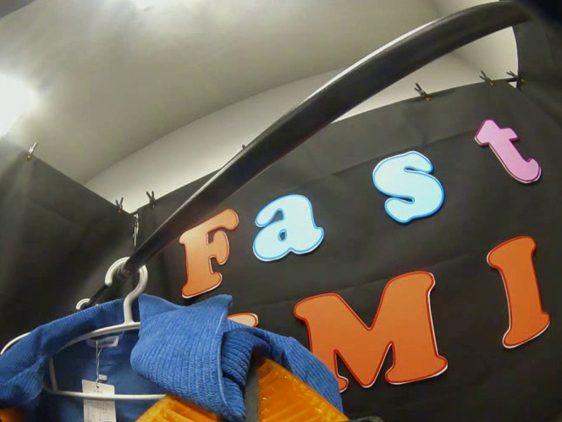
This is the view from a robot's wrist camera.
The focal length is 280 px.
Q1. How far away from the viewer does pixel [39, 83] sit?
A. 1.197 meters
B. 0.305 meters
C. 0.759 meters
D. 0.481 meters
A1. A

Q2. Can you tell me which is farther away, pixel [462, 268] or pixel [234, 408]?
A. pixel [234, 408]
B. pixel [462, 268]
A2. B

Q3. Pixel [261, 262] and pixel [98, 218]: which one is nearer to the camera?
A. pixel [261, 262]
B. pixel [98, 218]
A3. A

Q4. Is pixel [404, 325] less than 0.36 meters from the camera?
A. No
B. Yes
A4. A

